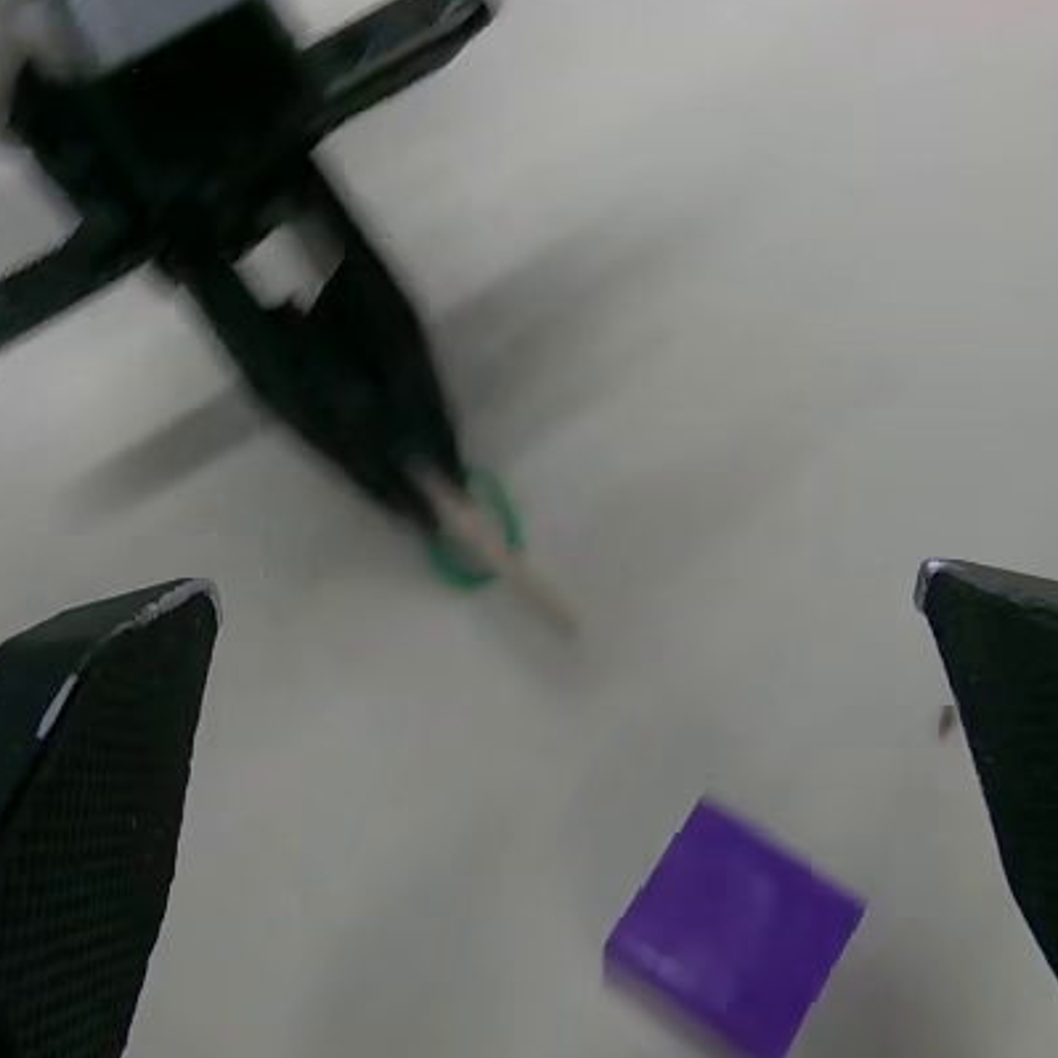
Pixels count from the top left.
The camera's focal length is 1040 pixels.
1. What gripper opening do I need for the purple block located at [733, 934]?
1.1 inches
